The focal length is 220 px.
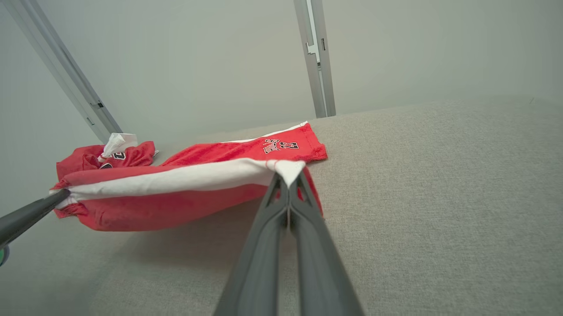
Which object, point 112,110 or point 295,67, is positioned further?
point 112,110

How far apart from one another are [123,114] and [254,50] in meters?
0.733

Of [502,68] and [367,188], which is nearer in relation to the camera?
[367,188]

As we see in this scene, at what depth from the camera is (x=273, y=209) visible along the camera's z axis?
0.080 metres

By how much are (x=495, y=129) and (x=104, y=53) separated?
1.236m

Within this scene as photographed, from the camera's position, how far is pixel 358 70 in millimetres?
704

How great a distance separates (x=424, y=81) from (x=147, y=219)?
2.626ft

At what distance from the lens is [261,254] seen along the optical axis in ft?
0.206

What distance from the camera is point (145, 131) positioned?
41.26 inches

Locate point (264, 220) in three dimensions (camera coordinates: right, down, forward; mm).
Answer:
(-6, 22, 75)

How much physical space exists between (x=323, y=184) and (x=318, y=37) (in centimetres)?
56.5

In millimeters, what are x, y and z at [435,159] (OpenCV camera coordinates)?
(209, 2, 291)

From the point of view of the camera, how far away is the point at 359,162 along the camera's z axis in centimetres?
32.3

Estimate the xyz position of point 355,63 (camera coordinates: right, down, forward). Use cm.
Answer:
(23.8, -30.5, 69.7)

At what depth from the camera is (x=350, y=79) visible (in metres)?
0.728

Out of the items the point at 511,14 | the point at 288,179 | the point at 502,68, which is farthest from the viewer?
the point at 502,68

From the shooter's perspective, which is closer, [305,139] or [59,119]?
[305,139]

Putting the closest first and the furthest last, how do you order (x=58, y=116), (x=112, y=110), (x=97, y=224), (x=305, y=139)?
(x=97, y=224)
(x=305, y=139)
(x=58, y=116)
(x=112, y=110)

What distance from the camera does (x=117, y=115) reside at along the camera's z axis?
1025 millimetres

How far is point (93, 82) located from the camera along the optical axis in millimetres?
946

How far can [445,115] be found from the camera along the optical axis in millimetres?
387

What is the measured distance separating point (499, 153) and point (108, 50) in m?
1.209

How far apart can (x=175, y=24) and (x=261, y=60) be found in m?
0.325
